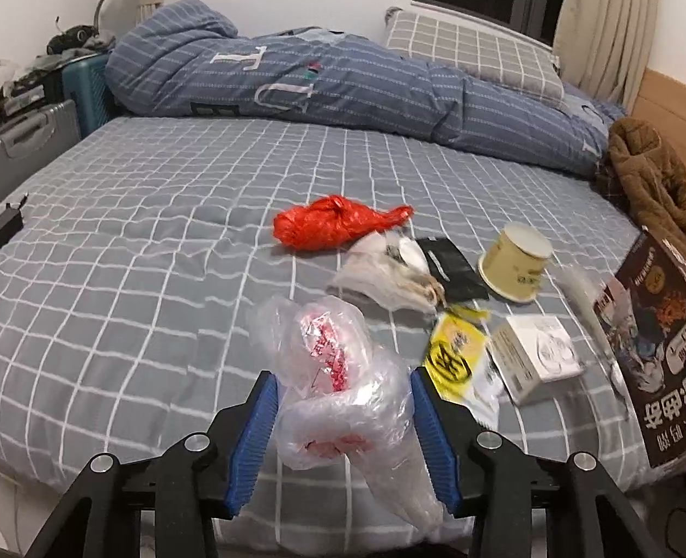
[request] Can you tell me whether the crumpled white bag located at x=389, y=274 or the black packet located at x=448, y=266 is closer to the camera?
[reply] Should be the crumpled white bag.
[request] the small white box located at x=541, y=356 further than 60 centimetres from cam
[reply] No.
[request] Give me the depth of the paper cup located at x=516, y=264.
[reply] It's roughly 33.3 centimetres from the lens.
